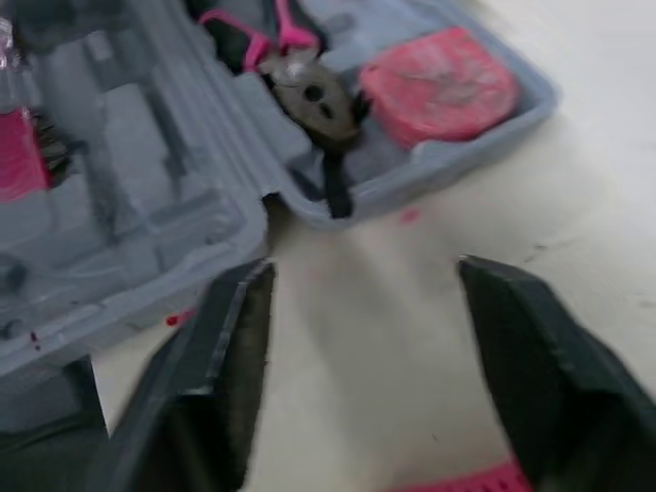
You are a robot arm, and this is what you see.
Need depth of the spot at pixel column 449, row 52 from the camera. [inches] Just the number. Answer: 7.0
quick q: the spot at pixel column 506, row 420 farther from cam than the spot at pixel column 453, row 127? Answer: no
Camera distance of the spot at pixel column 640, row 290 (inches)? Just the number. Answer: 5.6
In the actual world, the spot at pixel column 340, row 243 is how far from the spot at pixel column 44, row 383 (inches)? Just the number. Answer: 4.2
